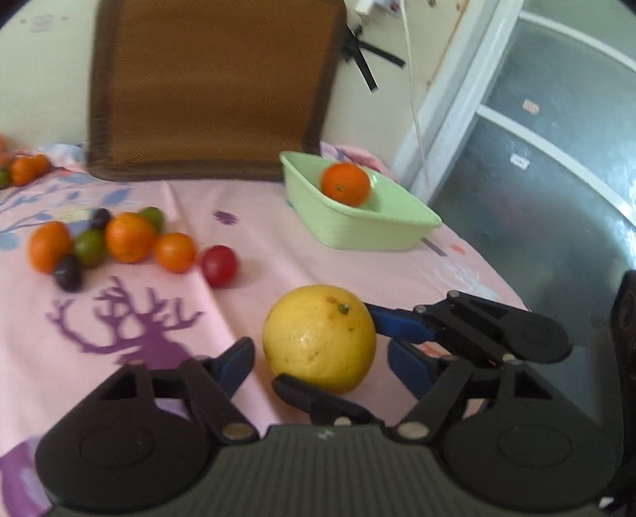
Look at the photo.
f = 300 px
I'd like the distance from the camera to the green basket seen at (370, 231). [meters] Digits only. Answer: 0.297
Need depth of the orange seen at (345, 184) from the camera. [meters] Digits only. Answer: 0.349
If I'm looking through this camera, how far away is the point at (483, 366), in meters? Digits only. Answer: 0.126
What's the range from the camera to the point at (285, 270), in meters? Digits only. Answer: 0.250
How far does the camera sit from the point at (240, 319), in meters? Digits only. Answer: 0.193
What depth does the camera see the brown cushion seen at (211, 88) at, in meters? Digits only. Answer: 0.343
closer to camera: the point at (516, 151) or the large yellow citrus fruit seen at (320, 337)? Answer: large yellow citrus fruit seen at (320, 337)
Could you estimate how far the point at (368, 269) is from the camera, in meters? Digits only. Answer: 0.299
